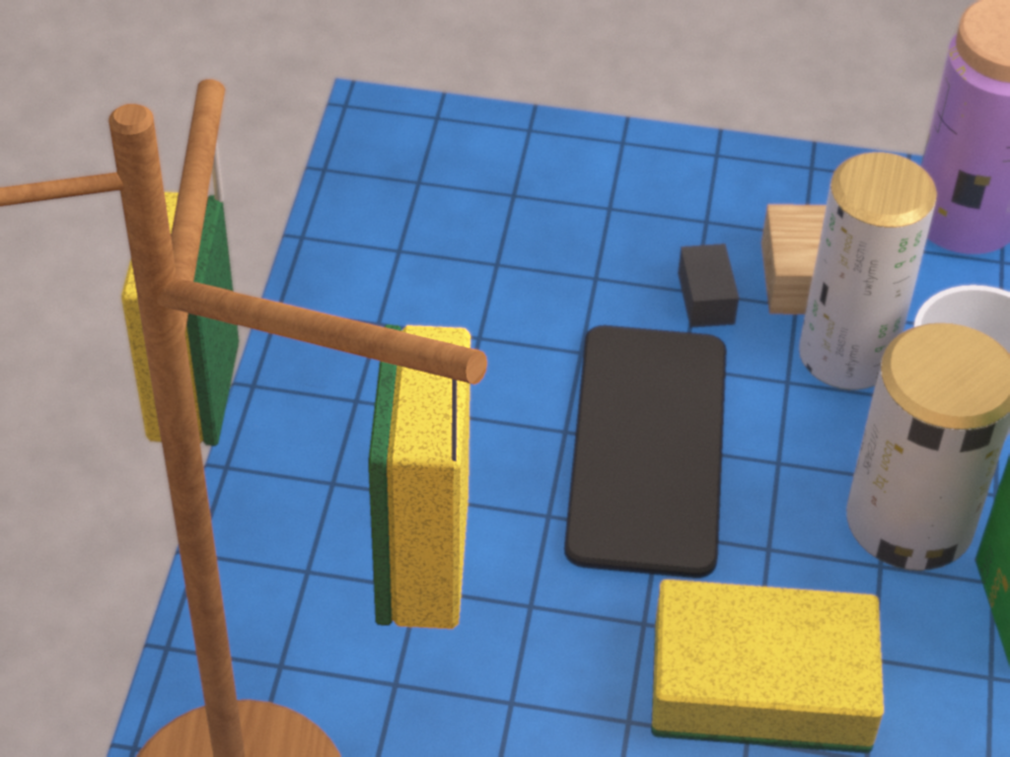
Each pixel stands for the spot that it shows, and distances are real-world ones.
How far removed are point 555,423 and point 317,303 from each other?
0.515 ft

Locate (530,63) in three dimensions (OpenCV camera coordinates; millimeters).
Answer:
(32, -398, 2665)

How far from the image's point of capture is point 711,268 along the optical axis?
1.172 m

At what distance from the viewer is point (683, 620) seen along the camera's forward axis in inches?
39.49

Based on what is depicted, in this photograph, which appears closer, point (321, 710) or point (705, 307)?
point (321, 710)

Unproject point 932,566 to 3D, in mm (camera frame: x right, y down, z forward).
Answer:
(215, 95, 1062)

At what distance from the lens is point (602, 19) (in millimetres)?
2724

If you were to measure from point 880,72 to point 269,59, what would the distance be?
0.772 metres

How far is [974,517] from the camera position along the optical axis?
104.8 cm

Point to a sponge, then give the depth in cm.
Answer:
(418, 492), 67.8 cm

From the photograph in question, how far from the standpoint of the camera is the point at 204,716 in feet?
3.246

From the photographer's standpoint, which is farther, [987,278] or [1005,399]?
[987,278]

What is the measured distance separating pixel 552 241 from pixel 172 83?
1.509m

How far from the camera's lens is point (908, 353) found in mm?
1002

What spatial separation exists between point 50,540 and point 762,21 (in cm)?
116.2

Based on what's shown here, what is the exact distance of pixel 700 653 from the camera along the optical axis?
991 mm

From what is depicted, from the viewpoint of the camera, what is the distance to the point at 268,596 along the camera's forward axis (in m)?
1.051

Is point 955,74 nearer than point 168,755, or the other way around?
point 168,755
